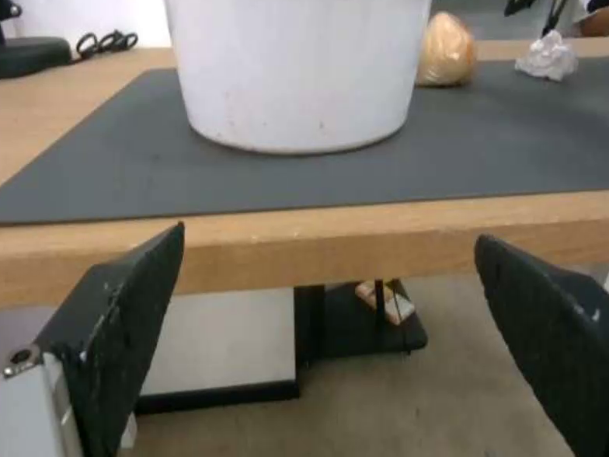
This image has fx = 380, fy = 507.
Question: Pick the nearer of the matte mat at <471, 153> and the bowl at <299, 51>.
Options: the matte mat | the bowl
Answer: the bowl

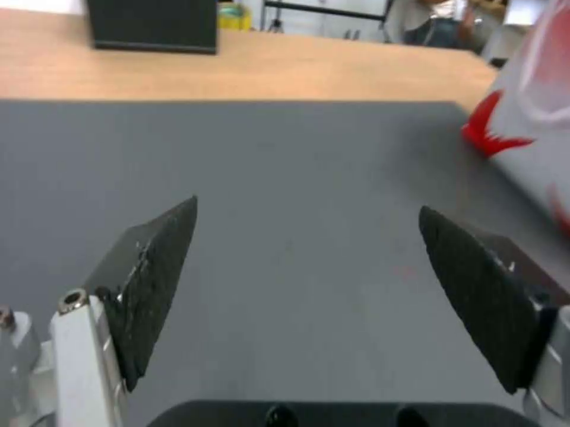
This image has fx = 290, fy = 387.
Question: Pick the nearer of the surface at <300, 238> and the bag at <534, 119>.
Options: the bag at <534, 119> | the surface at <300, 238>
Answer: the surface at <300, 238>

